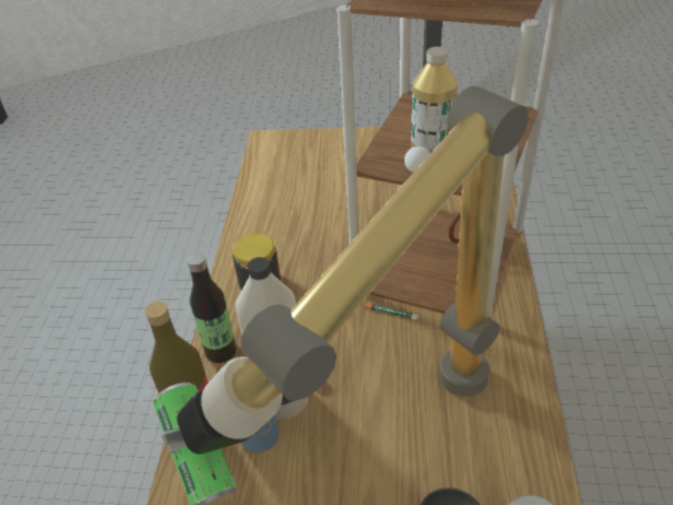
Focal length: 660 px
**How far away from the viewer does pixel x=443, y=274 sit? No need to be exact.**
1.30 metres

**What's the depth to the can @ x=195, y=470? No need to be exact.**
0.69 metres

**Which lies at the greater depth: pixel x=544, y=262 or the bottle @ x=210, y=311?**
pixel x=544, y=262

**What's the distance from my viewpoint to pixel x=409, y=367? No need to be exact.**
1.15 metres

